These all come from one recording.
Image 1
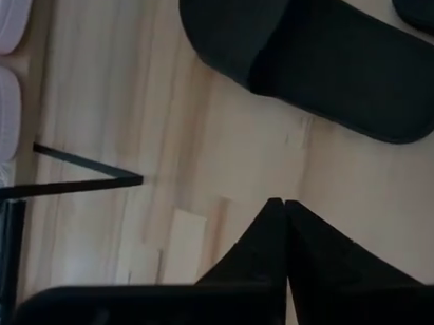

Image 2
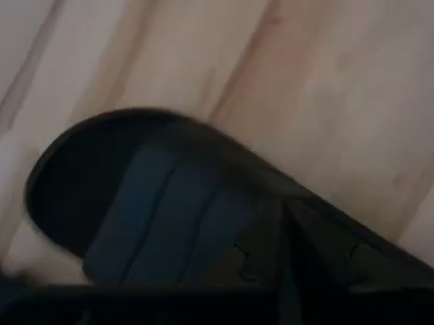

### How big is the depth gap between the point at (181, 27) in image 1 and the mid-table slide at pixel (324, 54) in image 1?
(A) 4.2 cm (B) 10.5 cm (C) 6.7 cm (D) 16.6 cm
(B)

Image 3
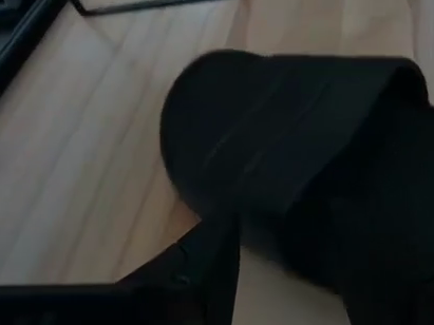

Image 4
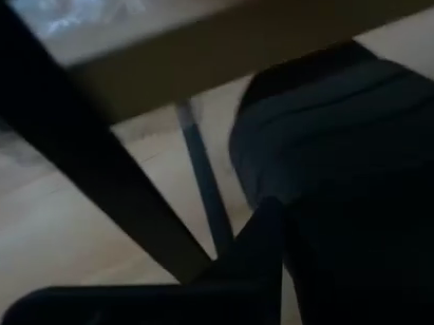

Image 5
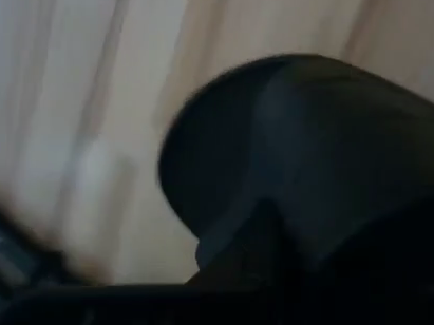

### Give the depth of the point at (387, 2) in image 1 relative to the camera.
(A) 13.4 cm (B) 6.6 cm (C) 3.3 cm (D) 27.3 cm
(D)

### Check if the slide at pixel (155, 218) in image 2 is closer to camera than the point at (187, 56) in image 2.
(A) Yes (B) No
(A)

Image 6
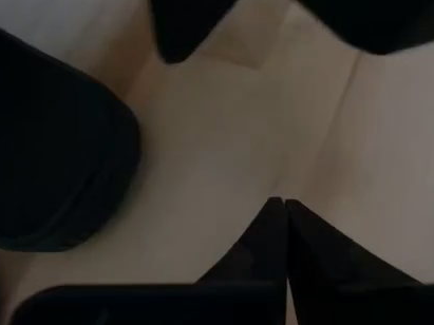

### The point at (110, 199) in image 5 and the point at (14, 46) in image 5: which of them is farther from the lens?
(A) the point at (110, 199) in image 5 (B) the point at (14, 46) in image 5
(B)

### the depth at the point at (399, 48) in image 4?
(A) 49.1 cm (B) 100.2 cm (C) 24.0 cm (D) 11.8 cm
(C)

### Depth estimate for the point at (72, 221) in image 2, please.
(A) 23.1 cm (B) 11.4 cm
(A)

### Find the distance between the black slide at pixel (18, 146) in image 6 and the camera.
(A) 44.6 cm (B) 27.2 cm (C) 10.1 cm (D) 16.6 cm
(D)

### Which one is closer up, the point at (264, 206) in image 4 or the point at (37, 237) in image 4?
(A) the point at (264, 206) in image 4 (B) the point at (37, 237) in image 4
(A)

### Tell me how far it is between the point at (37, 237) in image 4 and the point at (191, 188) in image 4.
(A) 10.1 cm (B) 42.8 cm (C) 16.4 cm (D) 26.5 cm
(A)

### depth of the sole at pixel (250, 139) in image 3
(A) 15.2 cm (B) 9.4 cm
(A)

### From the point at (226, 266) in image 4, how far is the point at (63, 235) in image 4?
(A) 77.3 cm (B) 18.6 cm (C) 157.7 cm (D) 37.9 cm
(B)

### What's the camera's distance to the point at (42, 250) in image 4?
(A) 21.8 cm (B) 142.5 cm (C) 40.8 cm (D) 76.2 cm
(A)

